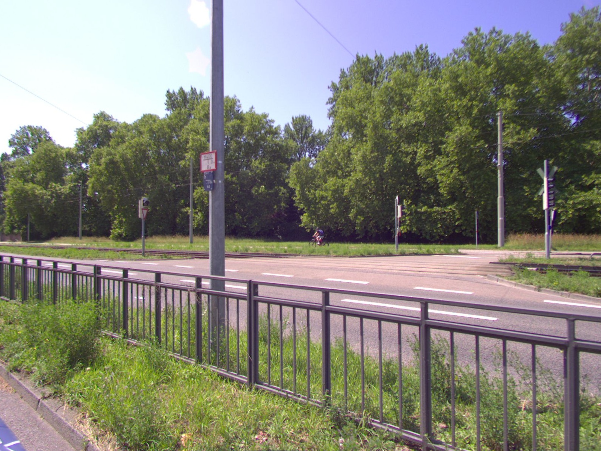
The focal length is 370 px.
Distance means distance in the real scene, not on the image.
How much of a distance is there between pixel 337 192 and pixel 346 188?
2.01 meters

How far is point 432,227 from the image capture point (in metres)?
38.4

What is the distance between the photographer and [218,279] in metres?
12.4

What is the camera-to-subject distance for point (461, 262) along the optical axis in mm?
18389

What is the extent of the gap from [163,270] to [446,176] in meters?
29.6

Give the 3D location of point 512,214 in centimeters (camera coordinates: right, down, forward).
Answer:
(1951, -103, 3588)

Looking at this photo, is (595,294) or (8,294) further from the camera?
(595,294)

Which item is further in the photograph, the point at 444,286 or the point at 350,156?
the point at 350,156

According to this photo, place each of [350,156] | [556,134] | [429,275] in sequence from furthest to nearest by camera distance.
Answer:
[350,156] > [556,134] > [429,275]

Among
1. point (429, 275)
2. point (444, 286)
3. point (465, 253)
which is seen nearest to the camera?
point (444, 286)

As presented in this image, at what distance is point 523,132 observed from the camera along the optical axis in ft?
112

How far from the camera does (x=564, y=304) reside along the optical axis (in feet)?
27.3

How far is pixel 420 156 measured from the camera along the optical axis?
39.9 meters

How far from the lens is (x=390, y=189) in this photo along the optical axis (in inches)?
1825

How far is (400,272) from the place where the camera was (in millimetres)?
13981

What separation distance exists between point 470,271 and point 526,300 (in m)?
5.40

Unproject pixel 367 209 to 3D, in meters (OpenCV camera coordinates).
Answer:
(7.32, -1.68, 41.62)

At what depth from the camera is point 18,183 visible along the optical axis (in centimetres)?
6822

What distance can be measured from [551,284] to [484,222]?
30.1m

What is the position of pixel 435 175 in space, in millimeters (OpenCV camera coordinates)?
(13601, -4886, 38604)

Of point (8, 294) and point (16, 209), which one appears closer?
point (8, 294)

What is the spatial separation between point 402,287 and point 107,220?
7096 cm

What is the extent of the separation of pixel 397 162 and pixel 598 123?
18.0 m
